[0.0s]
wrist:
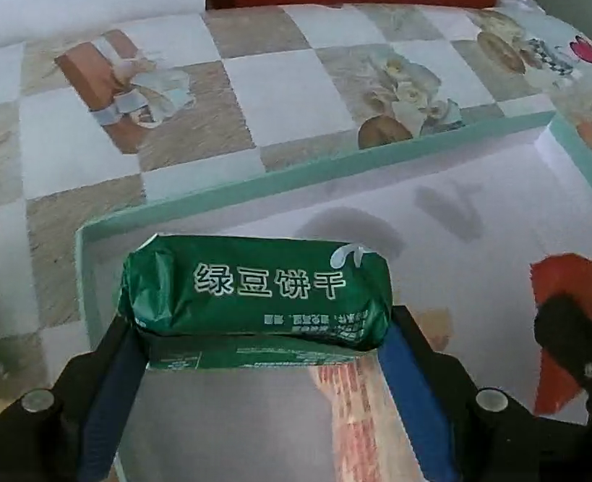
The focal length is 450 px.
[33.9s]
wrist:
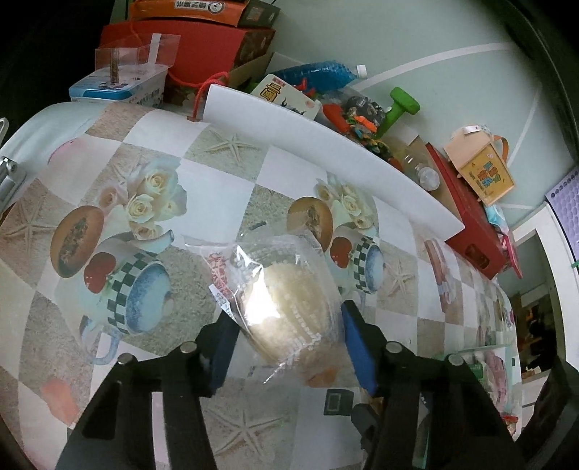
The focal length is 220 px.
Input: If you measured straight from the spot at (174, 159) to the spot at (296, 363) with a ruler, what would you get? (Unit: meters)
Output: 0.160
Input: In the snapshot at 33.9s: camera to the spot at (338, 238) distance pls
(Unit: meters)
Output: 0.178
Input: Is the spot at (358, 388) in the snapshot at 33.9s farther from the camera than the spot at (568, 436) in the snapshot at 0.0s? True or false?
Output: true
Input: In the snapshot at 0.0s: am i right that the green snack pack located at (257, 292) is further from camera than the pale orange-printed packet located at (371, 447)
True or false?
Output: false
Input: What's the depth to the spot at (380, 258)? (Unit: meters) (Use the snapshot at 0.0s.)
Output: 0.122
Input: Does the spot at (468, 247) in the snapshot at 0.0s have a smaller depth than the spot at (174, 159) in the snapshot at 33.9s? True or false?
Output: false
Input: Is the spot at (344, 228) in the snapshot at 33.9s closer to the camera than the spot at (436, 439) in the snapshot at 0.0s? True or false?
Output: false
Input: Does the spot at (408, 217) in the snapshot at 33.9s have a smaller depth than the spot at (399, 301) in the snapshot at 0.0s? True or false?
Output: false
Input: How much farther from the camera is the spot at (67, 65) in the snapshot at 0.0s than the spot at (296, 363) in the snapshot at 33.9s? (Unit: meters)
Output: 0.128
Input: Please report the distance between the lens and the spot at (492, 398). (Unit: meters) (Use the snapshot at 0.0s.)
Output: 0.080
